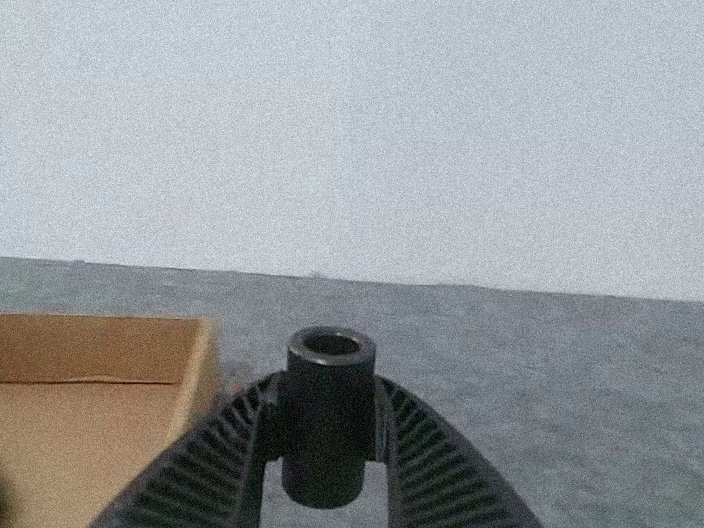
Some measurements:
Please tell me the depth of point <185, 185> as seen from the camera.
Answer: 0.428 m.
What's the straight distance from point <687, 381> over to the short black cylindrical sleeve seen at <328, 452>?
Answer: 0.302 m.
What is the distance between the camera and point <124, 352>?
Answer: 0.284 m.
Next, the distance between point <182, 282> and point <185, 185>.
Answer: 0.075 m.
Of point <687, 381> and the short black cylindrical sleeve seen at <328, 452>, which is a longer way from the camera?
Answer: Point <687, 381>.
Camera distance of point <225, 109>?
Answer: 0.407 m.
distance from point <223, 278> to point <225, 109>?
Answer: 0.128 m.
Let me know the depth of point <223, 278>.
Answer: 0.436 m.
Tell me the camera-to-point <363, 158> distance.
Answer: 0.418 m.
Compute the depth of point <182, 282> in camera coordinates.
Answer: 0.422 m.
